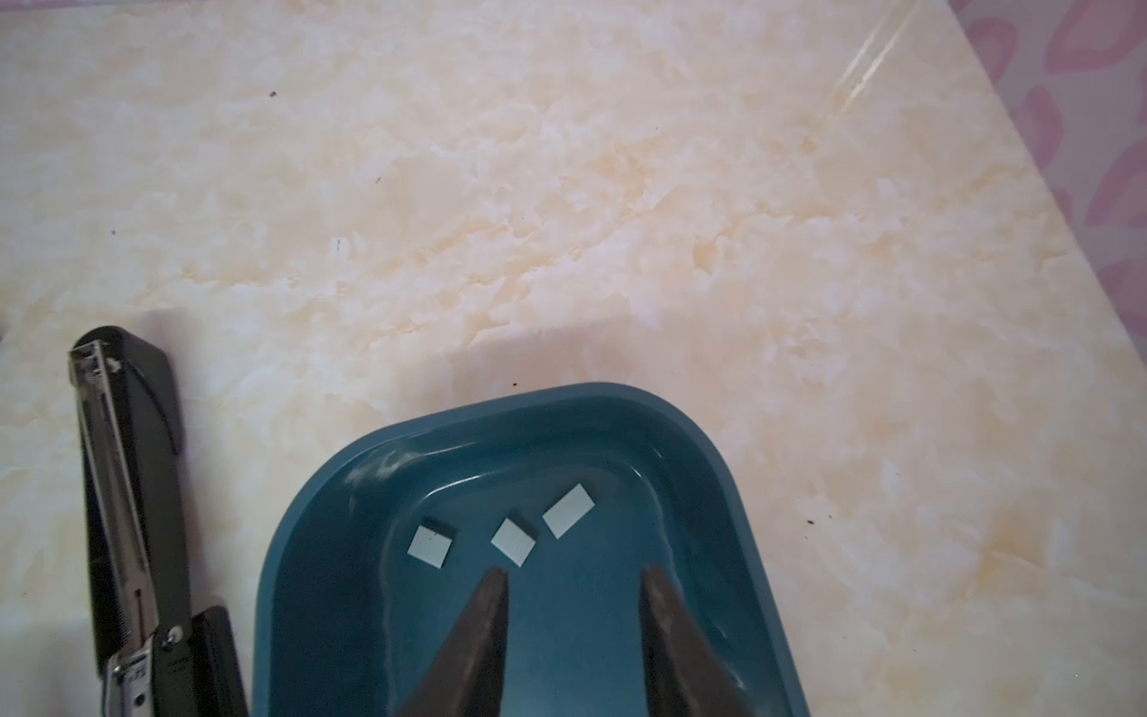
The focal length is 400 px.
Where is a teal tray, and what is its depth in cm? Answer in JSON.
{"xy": [356, 608], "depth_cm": 17.2}
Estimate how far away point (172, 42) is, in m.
0.292
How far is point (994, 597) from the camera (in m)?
0.193
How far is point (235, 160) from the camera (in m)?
0.262
